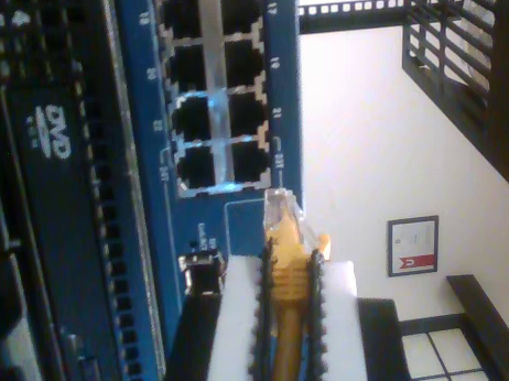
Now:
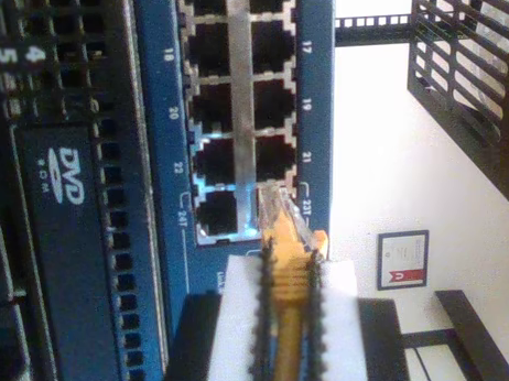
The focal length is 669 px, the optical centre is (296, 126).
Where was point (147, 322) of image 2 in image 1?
[133, 268]
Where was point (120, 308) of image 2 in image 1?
[108, 256]
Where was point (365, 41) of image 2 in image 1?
[364, 24]
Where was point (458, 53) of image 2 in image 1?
[448, 29]
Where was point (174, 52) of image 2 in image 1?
[149, 16]
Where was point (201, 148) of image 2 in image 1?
[178, 106]
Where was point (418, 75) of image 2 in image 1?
[412, 54]
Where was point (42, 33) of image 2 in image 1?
out of view
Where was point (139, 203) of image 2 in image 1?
[120, 157]
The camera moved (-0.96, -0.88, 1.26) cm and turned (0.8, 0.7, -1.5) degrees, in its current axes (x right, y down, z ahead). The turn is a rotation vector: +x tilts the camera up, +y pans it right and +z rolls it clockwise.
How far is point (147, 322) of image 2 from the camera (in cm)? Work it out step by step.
Same point in image 1: (133, 268)
Lens distortion: small
Without the rotation = (133, 268) rotated by (-0.8, -0.7, 1.5) degrees = (120, 274)
Disparity in y = 274 - 322 = -48 px
Pixels from centre = 274 - 126 = 148 px
Depth = (focal length * move down - pixels from centre * move ahead) / disparity = (669 * (-0.88) - 148 * 1.26) / (-48) = (-588.72 - 186.48) / (-48) = -775.2 / (-48) = 16.2 cm
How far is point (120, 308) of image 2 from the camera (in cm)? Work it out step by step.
Same point in image 1: (108, 256)
Lens distortion: small
Without the rotation = (108, 256) rotated by (-0.8, -0.7, 1.5) degrees = (95, 261)
Disparity in y = 261 - 308 = -47 px
Pixels from centre = 261 - 126 = 135 px
Depth = (focal length * move down - pixels from centre * move ahead) / disparity = (669 * (-0.88) - 135 * 1.26) / (-47) = (-588.72 - 170.1) / (-47) = -758.82 / (-47) = 16.1 cm
